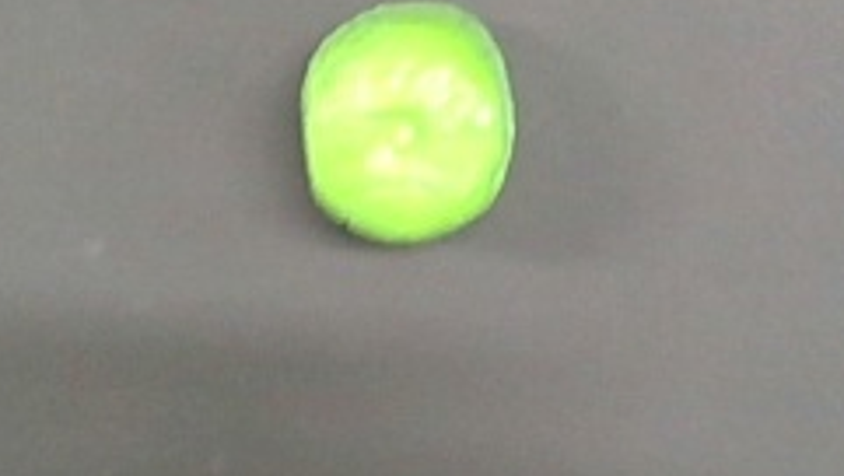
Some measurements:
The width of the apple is 6 centimeters.
